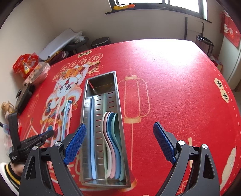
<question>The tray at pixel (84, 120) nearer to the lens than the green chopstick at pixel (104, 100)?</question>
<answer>Yes</answer>
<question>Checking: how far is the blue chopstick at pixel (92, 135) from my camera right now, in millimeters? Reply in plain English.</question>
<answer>By my estimate, the blue chopstick at pixel (92, 135) is 209 mm from the camera.</answer>
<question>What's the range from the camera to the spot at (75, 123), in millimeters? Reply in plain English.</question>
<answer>From the lens, the spot at (75, 123) is about 243 mm away.</answer>
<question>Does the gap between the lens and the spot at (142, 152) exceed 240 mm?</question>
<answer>No</answer>
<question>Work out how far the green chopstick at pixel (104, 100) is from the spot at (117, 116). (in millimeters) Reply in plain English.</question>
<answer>The actual distance between the green chopstick at pixel (104, 100) and the spot at (117, 116) is close to 86 mm.</answer>
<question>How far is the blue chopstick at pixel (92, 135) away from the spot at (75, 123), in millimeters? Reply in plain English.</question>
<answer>A straight line from the blue chopstick at pixel (92, 135) to the spot at (75, 123) would be 71 mm long.</answer>
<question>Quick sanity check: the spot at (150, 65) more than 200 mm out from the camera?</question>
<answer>Yes</answer>
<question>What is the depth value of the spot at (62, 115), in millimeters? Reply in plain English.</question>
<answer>The spot at (62, 115) sits 272 mm from the camera.</answer>
